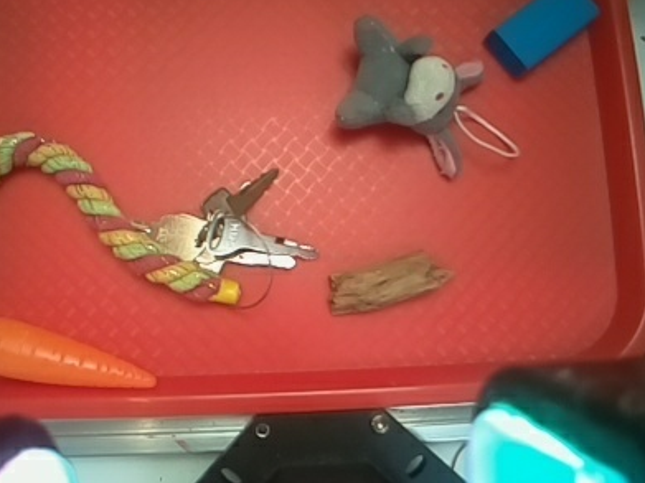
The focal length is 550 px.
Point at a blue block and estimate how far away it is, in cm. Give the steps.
Pixel: (560, 14)
Edge pixels: (526, 7), (558, 47)
Apparent size = sqrt((558 - 526)^2 + (47 - 7)^2) = 51 px
Physical size: about 3.1 cm
Distance from the camera = focal length * physical size / apparent size = 550 * 3.1 / 51 = 33.4 cm
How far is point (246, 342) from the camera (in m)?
0.31
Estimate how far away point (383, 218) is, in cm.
31.5
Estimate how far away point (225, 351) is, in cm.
30.7
